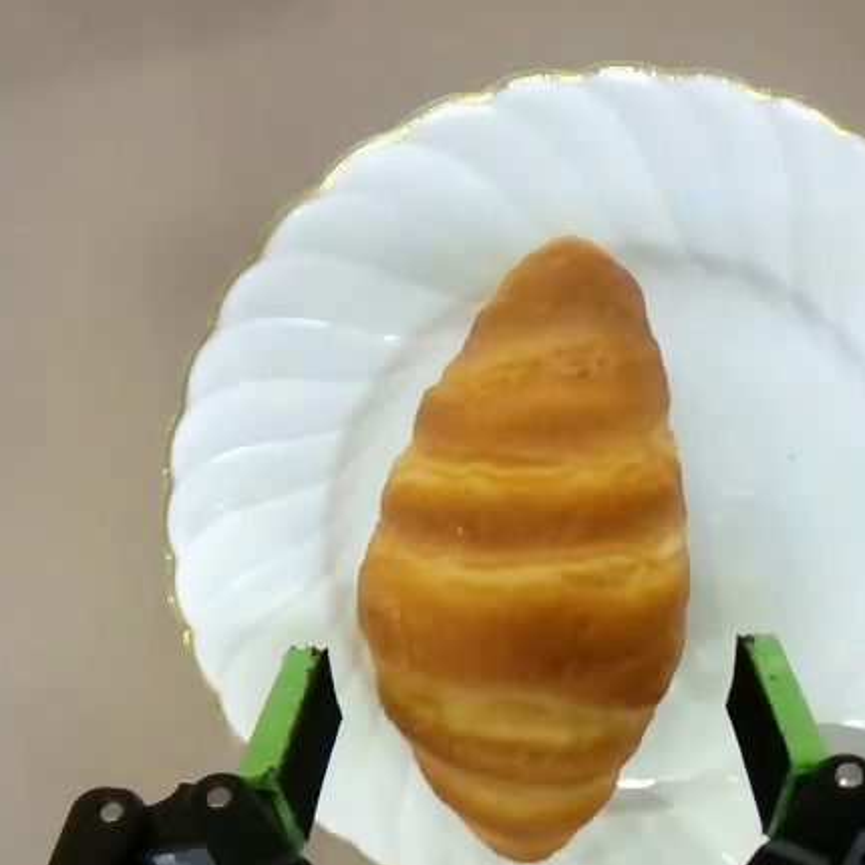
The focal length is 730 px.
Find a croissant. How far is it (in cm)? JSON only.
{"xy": [526, 572], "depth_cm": 13.0}
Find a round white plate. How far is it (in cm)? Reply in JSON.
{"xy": [855, 407], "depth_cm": 15.1}
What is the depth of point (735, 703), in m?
0.130
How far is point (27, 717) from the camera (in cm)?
20.4
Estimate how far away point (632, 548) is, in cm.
13.3
